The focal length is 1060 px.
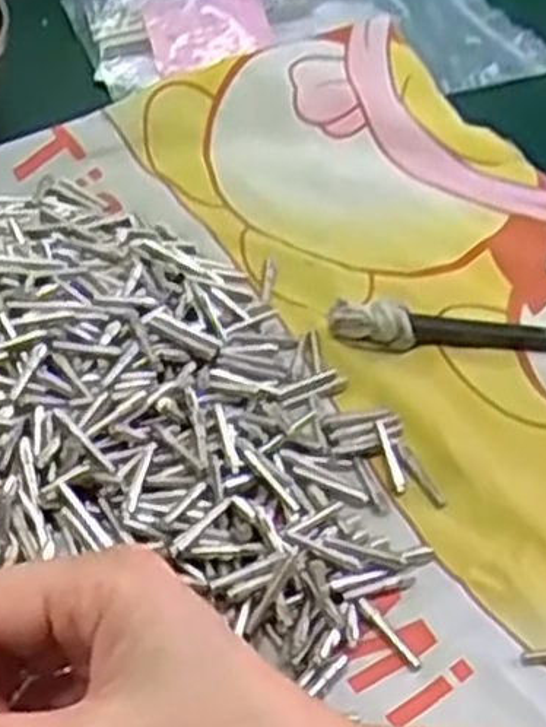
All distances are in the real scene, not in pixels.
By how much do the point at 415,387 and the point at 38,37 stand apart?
0.318 m

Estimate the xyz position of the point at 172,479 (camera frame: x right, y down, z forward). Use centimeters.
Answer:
(-3.5, 4.0, 36.6)

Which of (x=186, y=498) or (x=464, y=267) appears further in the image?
(x=464, y=267)

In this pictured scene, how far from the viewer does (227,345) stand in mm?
425

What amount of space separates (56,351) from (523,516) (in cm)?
17.8

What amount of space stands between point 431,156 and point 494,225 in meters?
0.056

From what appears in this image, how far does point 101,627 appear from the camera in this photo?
0.239m

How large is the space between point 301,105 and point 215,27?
8.4 centimetres

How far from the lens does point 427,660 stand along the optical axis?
0.336 metres

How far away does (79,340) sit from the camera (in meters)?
0.398

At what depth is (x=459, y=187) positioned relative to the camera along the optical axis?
52.2cm

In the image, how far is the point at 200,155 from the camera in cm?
52.0

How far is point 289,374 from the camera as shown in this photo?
42.3 centimetres

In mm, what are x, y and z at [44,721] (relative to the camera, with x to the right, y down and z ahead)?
(-51, 80, 226)

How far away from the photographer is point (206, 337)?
417 mm

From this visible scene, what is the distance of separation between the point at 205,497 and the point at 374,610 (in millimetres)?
69

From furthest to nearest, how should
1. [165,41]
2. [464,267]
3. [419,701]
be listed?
1. [165,41]
2. [464,267]
3. [419,701]

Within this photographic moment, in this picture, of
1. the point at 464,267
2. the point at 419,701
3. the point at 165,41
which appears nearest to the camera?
the point at 419,701

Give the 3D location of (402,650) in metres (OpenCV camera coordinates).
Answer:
(0.042, 0.093, 0.338)

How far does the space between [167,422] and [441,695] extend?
0.134m

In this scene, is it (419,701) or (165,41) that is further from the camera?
(165,41)

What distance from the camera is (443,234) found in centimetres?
49.0
